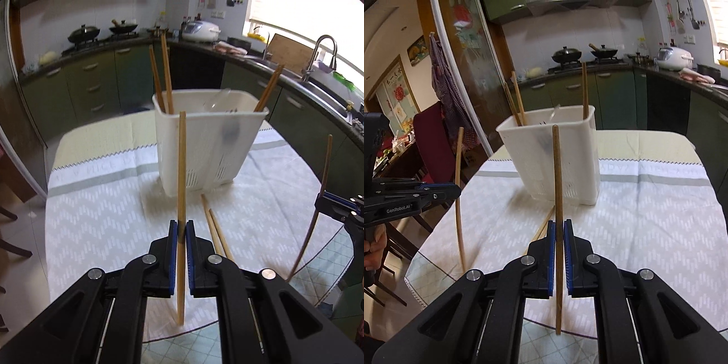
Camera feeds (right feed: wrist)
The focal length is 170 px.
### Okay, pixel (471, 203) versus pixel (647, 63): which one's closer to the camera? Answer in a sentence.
Pixel (471, 203) is nearer.

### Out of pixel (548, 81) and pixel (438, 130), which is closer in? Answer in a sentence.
It's pixel (438, 130).

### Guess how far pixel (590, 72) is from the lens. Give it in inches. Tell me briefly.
Looks like 53 inches.

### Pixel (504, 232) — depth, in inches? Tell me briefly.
About 12 inches from the camera.

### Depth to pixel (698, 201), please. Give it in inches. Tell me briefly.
Approximately 9 inches.

